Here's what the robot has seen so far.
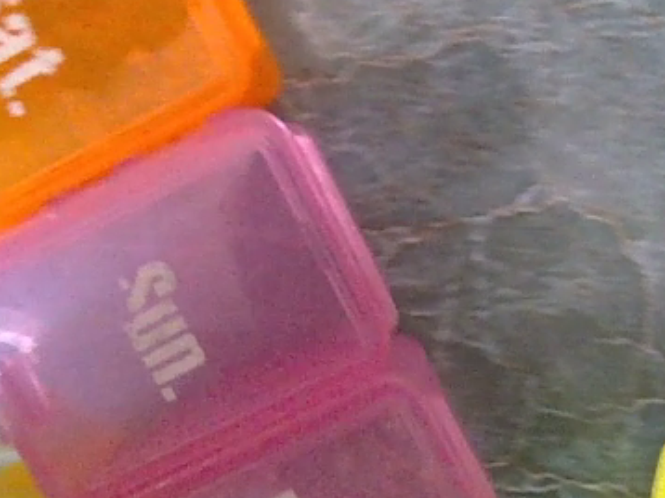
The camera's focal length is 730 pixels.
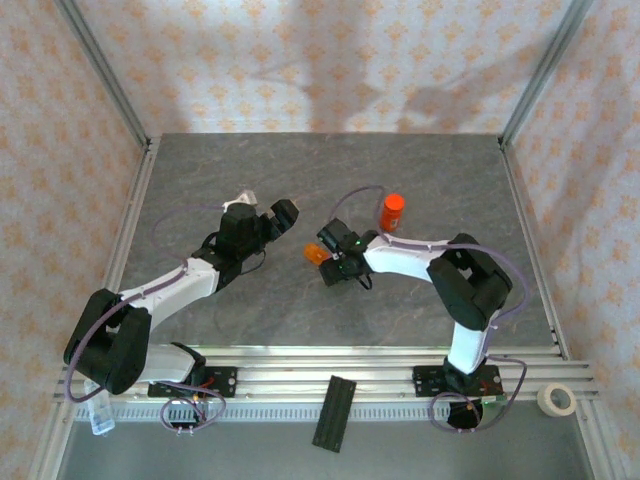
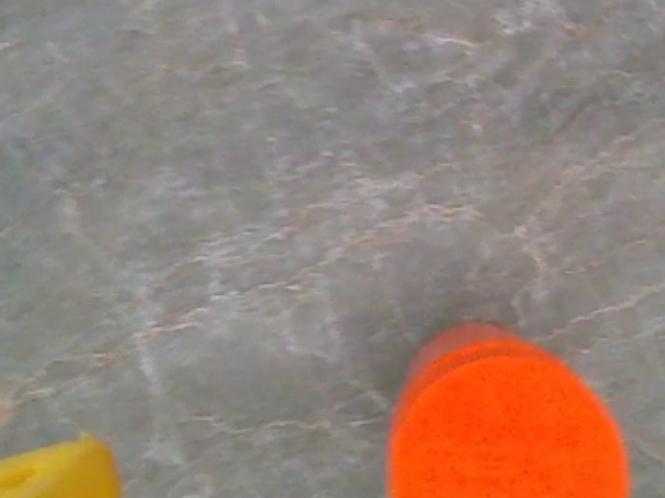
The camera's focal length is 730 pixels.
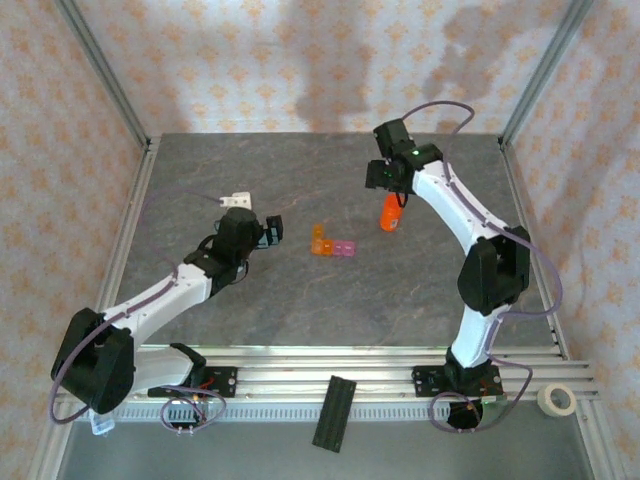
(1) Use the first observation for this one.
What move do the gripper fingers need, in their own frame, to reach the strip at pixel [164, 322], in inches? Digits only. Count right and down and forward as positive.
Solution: [-0.9, -1.2, -0.4]
